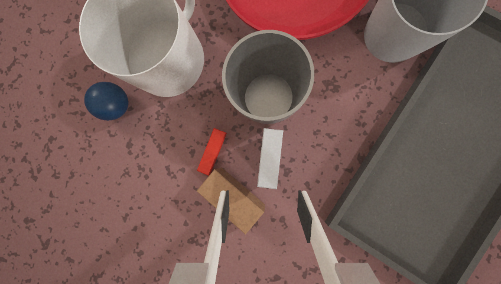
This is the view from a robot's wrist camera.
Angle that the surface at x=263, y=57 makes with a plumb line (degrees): 6
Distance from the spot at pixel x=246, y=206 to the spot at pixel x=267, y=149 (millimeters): 72
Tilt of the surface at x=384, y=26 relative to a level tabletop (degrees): 86
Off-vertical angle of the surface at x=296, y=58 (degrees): 4
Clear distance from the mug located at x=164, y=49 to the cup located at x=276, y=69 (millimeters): 46
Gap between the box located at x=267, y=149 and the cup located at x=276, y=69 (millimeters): 6
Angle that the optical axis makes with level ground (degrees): 84
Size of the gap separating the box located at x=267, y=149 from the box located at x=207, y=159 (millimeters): 45
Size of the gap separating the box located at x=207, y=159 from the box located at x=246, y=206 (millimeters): 5
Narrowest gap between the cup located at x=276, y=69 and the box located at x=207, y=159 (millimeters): 32
